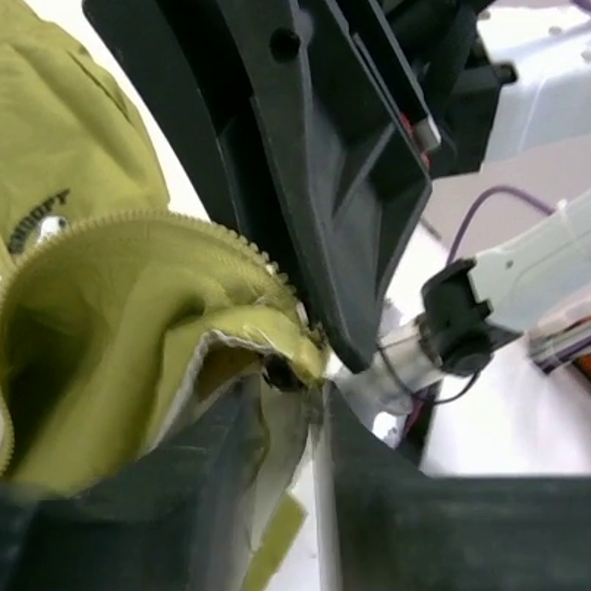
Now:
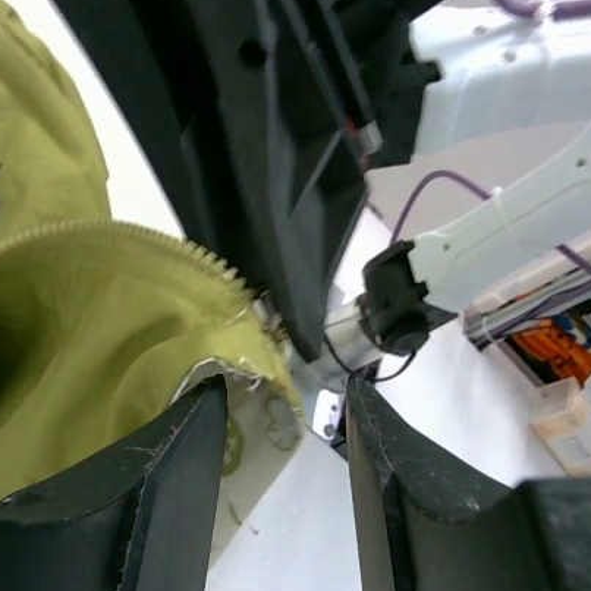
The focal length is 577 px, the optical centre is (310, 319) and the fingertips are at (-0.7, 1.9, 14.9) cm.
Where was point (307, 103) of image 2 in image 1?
[354, 97]
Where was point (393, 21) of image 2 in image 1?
[456, 18]
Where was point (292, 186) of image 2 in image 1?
[338, 185]
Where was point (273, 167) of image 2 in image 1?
[311, 161]
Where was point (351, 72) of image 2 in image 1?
[404, 65]
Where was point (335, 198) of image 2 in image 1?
[392, 201]
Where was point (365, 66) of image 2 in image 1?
[430, 66]
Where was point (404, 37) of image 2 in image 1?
[470, 36]
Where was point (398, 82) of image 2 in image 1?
[469, 84]
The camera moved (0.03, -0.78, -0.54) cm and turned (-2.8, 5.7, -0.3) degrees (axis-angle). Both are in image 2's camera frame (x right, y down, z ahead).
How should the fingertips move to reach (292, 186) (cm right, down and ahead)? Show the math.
Same point in image 1: (338, 185)
Lens distortion: small
Corrected for the turn = (338, 185) rotated by (2.8, -5.7, 0.3) degrees = (281, 155)
Disparity in y = 155 - 186 = -31 px
Pixels from centre = 155 - 319 = -164 px
Depth = (focal length × move down - pixels from centre × move ahead) / disparity = (577 × (-0.78) - (-164) × (-0.54)) / (-31) = (-450.06 - 88.56) / (-31) = -538.62 / (-31) = 17.4 cm
Right of the camera = (x - centre x) × depth / focal length = (292 - 310) × 17.4 / 577 = -0.5 cm
Down from the camera = (y - centre y) × depth / focal length = (186 - 319) × 17.4 / 577 = -4.0 cm
Offset = (right, down, depth) - fingertips = (-0.5, -4.0, 17.4) - (-0.7, 1.9, 14.9) = (0.2, -5.9, 2.5) cm
Is that point where the fingertips would close? no
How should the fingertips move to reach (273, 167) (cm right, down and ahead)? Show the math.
Same point in image 1: (311, 161)
Lens distortion: small
Corrected for the turn = (311, 161) rotated by (2.8, -5.7, 0.3) degrees = (254, 129)
Disparity in y = 129 - 167 = -38 px
Pixels from centre = 129 - 319 = -190 px
Depth = (focal length × move down - pixels from centre × move ahead) / disparity = (577 × (-0.78) - (-190) × (-0.54)) / (-38) = (-450.06 - 102.6) / (-38) = -552.66 / (-38) = 14.5 cm
Right of the camera = (x - centre x) × depth / focal length = (273 - 310) × 14.5 / 577 = -0.9 cm
Down from the camera = (y - centre y) × depth / focal length = (167 - 319) × 14.5 / 577 = -3.8 cm
Offset = (right, down, depth) - fingertips = (-0.9, -3.8, 14.5) - (-0.7, 1.9, 14.9) = (-0.2, -5.7, -0.4) cm
Is that point where the fingertips would close? no
